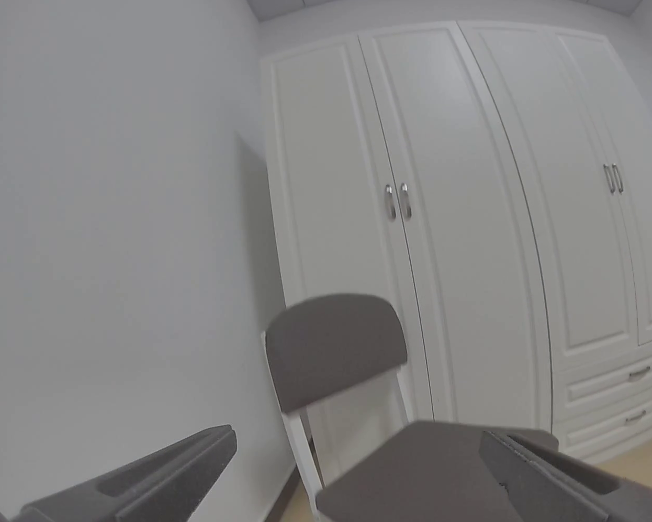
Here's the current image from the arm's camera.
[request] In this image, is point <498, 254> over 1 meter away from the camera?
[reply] No.
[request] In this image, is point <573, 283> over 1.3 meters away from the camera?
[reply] No.
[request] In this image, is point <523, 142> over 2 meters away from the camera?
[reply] No.
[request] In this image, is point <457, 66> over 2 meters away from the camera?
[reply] No.
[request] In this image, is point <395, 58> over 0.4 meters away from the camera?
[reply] Yes.
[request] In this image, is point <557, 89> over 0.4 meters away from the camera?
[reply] Yes.
